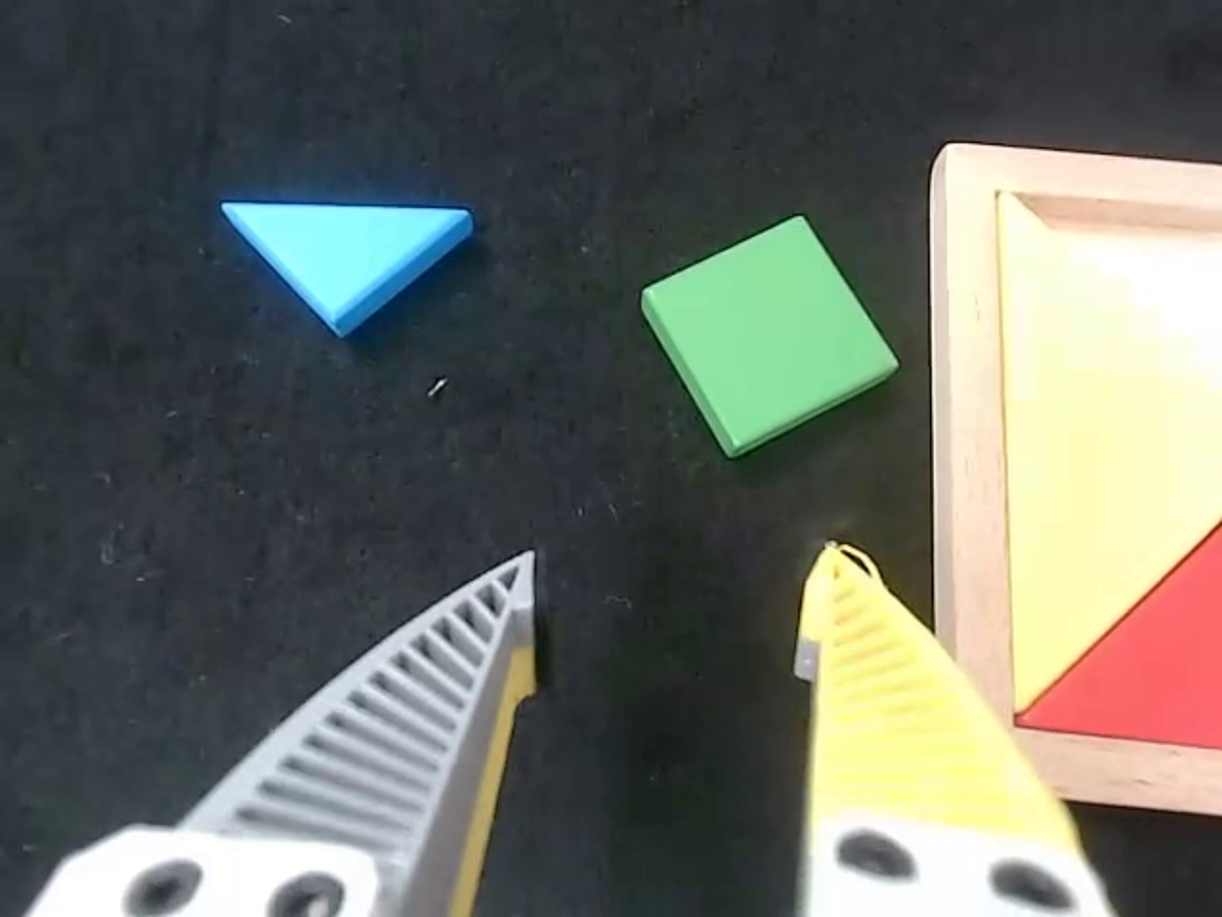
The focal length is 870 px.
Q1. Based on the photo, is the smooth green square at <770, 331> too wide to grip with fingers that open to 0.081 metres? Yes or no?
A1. No.

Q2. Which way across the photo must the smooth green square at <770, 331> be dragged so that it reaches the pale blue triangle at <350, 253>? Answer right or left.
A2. left

